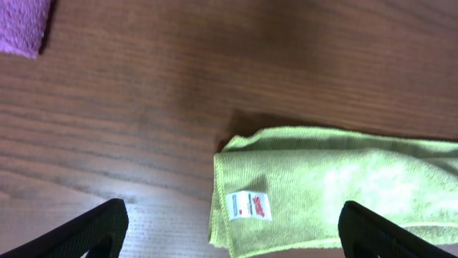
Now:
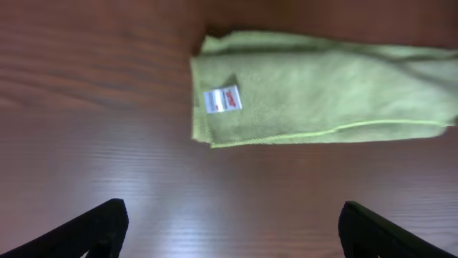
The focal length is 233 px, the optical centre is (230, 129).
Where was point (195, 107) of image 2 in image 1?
[215, 210]
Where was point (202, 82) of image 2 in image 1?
[226, 184]
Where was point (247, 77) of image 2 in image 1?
[276, 177]
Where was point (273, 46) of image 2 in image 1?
[306, 140]
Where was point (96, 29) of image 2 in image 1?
[111, 115]
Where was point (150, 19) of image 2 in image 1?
[172, 106]
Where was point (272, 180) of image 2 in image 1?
out of view
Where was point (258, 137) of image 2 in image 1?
[285, 244]
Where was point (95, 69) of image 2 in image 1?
[104, 159]
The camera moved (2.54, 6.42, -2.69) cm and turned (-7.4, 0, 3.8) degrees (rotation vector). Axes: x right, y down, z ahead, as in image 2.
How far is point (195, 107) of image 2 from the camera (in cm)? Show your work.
In image 1: (215, 210)
Lens distortion: small
With the camera's turn undone = (215, 210) rotated by (7.4, 0, -3.8) degrees = (220, 178)
Parallax in y = 178 − 107 = 71 px
Pixels from centre = 178 − 129 = 49 px
Depth = (focal length × move down − pixels from centre × move ahead) / parallax = (233 × 6.42 − 49 × (-2.69)) / 71 = (1495.86 − (-131.81)) / 71 = 1627.67 / 71 = 22.9 cm
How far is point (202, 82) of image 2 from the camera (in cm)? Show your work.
In image 1: (226, 184)
Lens distortion: small
With the camera's turn undone = (226, 184) rotated by (7.4, 0, -3.8) degrees = (229, 153)
Parallax in y = 153 − 82 = 71 px
Pixels from centre = 153 − 129 = 24 px
Depth = (focal length × move down − pixels from centre × move ahead) / parallax = (233 × 6.42 − 24 × (-2.69)) / 71 = (1495.86 − (-64.56)) / 71 = 1560.42 / 71 = 22.0 cm
